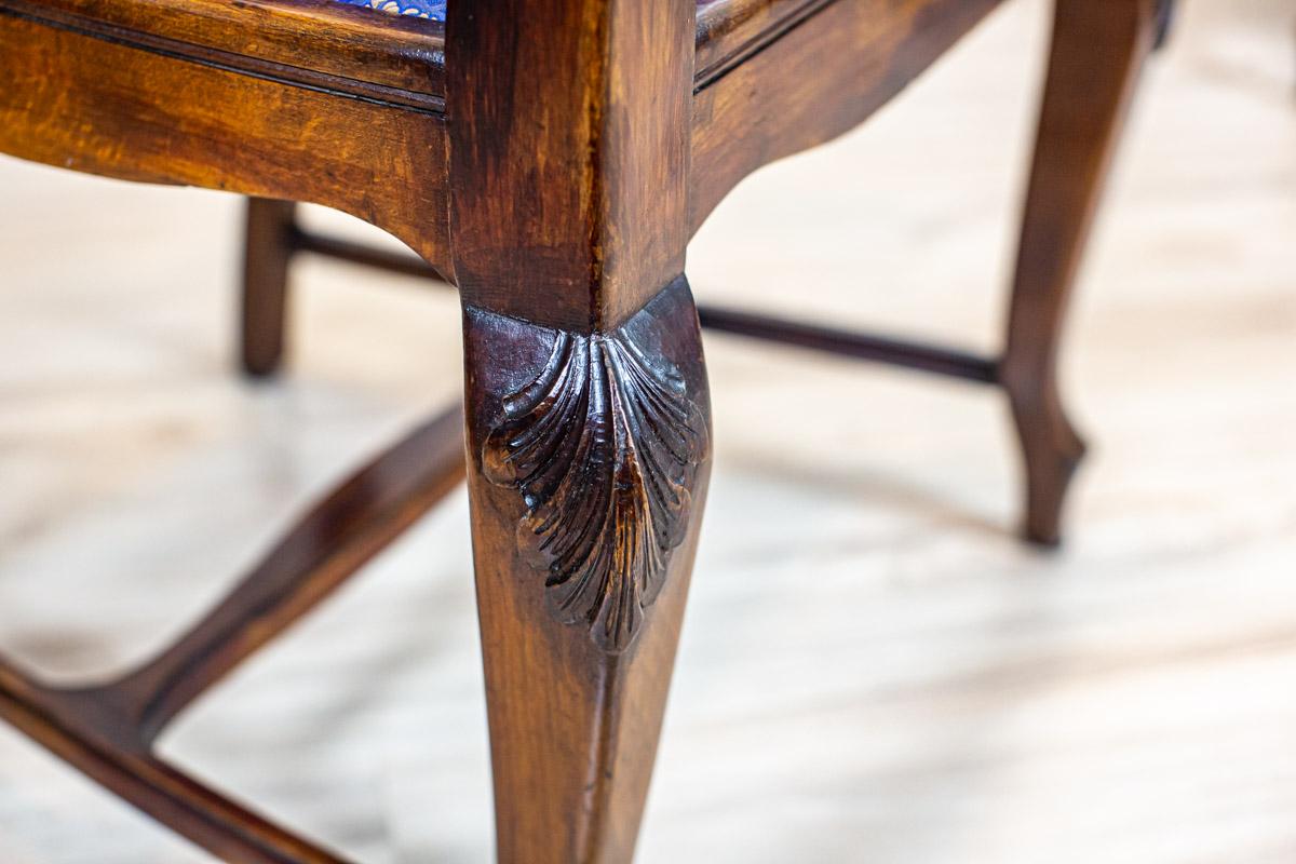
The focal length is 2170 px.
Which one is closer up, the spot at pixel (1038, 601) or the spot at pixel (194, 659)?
The spot at pixel (194, 659) is the nearer one.

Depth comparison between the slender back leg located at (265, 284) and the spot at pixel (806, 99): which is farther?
That would be the slender back leg located at (265, 284).

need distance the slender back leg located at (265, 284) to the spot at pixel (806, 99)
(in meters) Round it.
~0.6 metres

